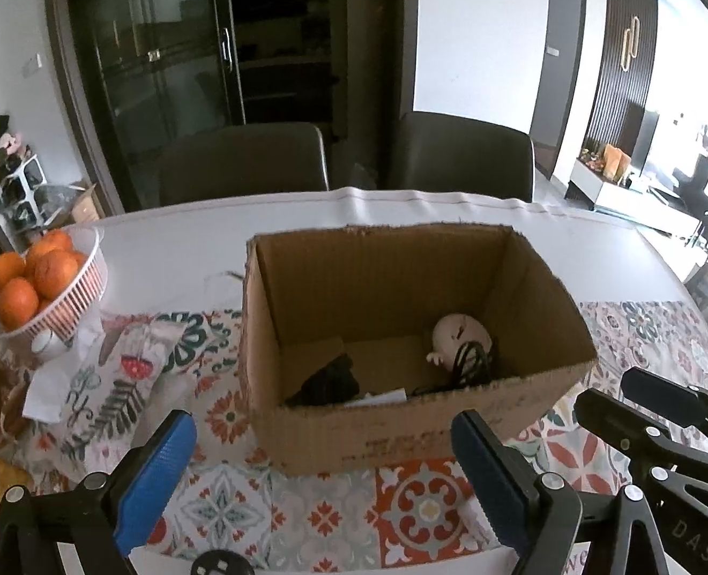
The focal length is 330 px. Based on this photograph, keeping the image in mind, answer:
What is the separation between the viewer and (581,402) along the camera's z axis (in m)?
0.12

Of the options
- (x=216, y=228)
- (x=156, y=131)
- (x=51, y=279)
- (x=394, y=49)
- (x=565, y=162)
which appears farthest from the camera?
(x=565, y=162)

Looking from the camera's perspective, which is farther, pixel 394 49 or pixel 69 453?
pixel 394 49

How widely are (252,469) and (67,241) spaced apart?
1.624 ft

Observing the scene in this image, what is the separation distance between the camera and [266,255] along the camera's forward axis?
0.26 m

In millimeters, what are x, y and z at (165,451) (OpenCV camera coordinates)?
(-56, 49, 78)

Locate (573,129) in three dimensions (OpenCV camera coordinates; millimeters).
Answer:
(1895, -1397, 2127)

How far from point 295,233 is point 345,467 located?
19.5 centimetres

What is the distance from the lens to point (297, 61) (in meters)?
2.47

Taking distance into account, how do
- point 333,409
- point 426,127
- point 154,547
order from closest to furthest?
point 333,409 → point 154,547 → point 426,127

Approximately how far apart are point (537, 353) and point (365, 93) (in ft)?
4.92

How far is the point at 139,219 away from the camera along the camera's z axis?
21.85 inches

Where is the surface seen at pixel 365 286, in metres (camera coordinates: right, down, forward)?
(0.010, -0.001, 0.298)

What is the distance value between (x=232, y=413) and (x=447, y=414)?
218 mm

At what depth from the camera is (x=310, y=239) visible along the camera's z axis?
252mm

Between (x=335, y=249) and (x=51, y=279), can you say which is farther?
(x=51, y=279)

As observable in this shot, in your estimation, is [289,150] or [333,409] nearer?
[333,409]

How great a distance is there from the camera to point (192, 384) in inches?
12.35

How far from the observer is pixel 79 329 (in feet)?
0.74

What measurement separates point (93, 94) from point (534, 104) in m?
2.07

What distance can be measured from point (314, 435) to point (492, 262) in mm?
229

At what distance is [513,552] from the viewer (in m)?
0.20

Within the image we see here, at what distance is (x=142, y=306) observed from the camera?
0.39 m
